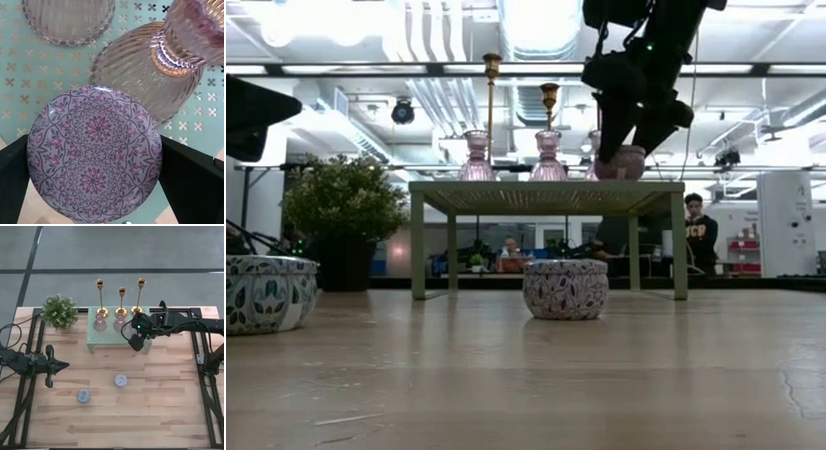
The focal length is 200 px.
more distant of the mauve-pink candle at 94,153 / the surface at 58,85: the surface at 58,85
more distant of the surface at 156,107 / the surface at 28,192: the surface at 28,192
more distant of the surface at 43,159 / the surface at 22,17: the surface at 22,17
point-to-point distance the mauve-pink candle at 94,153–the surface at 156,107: 2.6 inches
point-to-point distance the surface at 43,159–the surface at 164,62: 3.4 inches
